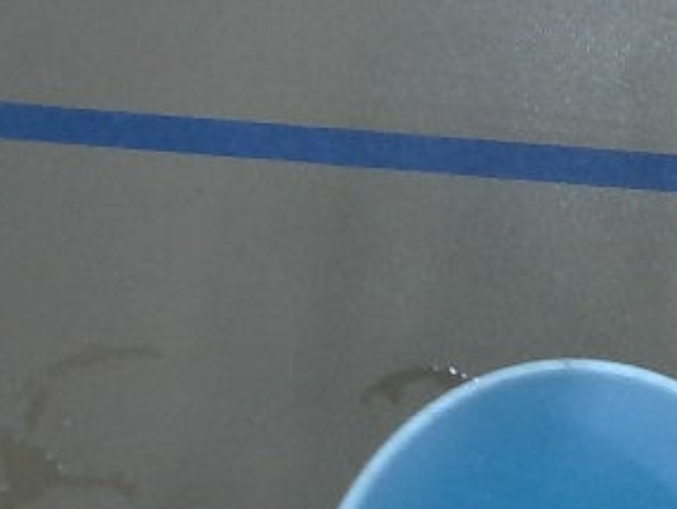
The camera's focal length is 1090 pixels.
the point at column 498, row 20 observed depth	28 cm.
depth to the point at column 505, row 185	26 cm.
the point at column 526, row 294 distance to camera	25 cm.
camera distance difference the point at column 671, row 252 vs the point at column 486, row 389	8 cm.
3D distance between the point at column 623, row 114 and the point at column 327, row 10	8 cm.
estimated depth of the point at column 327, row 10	28 cm.
